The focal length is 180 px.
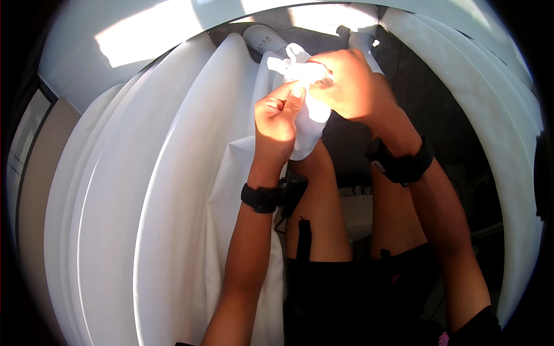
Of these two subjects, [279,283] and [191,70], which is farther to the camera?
[191,70]

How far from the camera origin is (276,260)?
1.074 ft

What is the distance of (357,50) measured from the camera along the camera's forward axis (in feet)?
0.48

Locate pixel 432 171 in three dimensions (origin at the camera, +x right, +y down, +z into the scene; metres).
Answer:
(0.177, -0.008, 0.147)

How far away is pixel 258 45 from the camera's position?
19.41 inches

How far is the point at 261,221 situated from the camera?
24.2 centimetres

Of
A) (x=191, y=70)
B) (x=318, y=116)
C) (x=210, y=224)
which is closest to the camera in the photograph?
(x=318, y=116)

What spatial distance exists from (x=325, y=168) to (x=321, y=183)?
0.126 feet

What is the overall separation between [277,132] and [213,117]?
158 millimetres

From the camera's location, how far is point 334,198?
376 millimetres

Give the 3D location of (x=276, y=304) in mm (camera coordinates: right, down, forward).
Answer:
(-3, 255, 292)

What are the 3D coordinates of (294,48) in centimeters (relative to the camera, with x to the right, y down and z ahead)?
(3.1, -23.5, 26.0)

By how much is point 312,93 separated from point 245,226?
19.4 cm

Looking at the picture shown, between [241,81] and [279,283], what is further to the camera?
[241,81]

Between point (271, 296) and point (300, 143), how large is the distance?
295mm

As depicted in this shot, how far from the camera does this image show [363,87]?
0.482ft

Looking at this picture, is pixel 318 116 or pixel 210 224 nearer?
pixel 318 116

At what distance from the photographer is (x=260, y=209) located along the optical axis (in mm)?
236

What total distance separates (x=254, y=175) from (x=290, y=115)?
0.09m

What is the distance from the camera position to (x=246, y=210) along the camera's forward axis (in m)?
0.24

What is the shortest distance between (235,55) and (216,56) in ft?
0.26

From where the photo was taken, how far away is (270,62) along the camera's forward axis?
0.779ft

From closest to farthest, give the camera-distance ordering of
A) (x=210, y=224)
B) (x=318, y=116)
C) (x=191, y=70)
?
(x=318, y=116), (x=210, y=224), (x=191, y=70)
